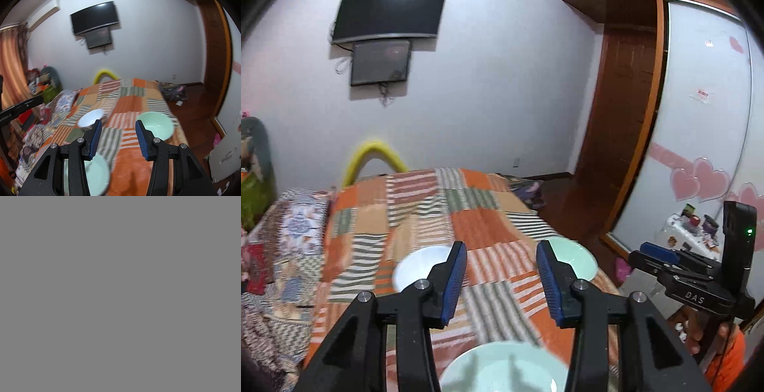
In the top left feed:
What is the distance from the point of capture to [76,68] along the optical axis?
1.472 metres

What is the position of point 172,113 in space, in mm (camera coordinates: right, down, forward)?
(772, 182, 1145)

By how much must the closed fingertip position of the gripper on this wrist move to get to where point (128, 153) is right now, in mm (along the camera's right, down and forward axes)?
(36, 141, 145)

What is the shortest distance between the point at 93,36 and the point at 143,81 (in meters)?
1.032

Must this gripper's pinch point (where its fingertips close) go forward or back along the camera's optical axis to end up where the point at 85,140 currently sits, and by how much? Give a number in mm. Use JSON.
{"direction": "back", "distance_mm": 54}

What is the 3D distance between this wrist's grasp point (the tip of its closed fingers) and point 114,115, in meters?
0.334

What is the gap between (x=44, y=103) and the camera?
4.206ft

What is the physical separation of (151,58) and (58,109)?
1490 mm

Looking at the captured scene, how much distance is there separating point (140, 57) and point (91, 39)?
81.5 centimetres

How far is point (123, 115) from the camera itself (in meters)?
0.449

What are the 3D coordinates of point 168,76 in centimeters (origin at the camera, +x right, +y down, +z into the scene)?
(93.4, -44.0, 151.1)

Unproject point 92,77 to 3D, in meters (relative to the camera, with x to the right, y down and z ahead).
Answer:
(-0.456, -0.394, 1.567)

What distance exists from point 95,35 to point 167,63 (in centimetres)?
128.5

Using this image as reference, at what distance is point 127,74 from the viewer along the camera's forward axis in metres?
1.529

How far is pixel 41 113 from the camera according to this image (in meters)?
0.879

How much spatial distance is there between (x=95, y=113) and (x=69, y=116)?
0.997 ft

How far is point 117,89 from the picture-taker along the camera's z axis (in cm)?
73.9

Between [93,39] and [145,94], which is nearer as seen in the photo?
[145,94]

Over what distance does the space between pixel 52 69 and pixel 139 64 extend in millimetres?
1580

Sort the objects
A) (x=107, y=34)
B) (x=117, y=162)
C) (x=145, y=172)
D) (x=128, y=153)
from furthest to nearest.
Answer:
(x=107, y=34)
(x=128, y=153)
(x=117, y=162)
(x=145, y=172)

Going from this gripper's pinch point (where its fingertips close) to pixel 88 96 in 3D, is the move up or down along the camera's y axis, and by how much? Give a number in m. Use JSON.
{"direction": "up", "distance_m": 0.070}

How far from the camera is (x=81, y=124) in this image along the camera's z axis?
0.422 meters

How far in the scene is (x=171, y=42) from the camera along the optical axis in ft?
3.792

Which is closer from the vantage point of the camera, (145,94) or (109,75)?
(145,94)

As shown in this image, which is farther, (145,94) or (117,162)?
(145,94)

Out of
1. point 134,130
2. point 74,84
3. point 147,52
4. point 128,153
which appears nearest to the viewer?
point 128,153

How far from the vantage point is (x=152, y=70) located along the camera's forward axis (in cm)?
147.0
